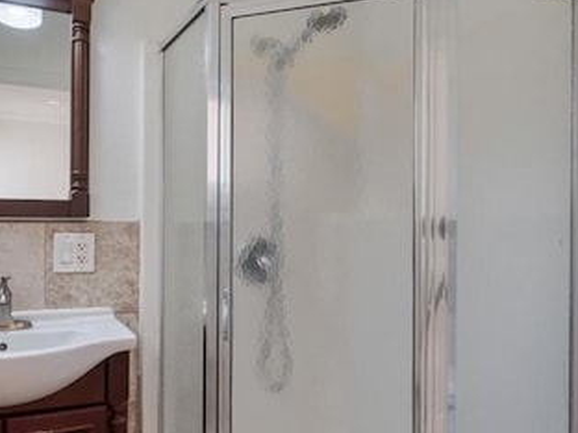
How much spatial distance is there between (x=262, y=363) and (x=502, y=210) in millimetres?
753

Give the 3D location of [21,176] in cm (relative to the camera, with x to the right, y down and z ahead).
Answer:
(-82, -12, 152)

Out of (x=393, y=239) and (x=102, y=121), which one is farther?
(x=102, y=121)

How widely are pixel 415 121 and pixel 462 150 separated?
128mm

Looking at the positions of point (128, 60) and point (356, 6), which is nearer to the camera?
point (356, 6)

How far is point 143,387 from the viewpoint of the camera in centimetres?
167

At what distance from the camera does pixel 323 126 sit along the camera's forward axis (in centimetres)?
148

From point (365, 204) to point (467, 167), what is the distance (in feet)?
0.86

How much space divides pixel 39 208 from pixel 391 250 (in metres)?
1.04

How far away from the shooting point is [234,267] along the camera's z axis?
143 cm

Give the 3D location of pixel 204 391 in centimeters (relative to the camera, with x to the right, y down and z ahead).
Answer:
(-24, 49, 142)

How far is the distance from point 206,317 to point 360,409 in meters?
0.50

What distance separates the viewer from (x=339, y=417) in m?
1.49

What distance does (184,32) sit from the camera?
1.62m

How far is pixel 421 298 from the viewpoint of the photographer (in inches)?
49.9

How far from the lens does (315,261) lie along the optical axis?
149cm

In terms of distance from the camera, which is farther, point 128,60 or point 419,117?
point 128,60

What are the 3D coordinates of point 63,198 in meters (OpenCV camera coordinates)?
(-0.71, -0.05, 1.57)

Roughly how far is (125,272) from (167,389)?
41 centimetres

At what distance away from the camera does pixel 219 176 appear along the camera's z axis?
1426 mm

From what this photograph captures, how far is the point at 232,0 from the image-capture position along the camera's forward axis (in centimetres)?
144
